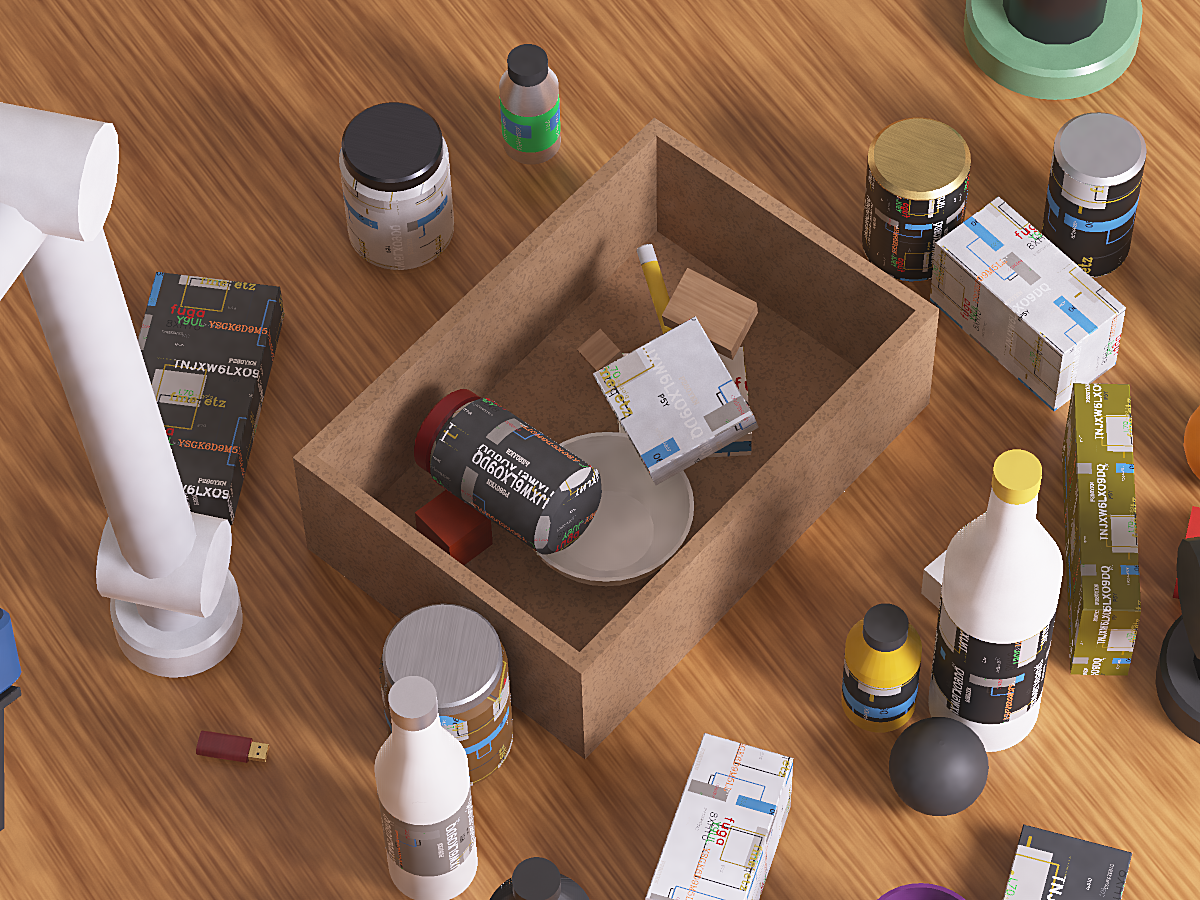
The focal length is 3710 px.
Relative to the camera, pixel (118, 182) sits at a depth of 2.80 m.
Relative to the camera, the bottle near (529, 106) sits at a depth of 2.74 m.
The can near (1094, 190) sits 2.64 m from the camera.
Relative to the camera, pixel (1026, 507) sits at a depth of 2.31 m.
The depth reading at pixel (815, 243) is 2.61 m.
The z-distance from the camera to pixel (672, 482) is 2.62 m.
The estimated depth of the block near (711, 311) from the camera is 2.61 m.
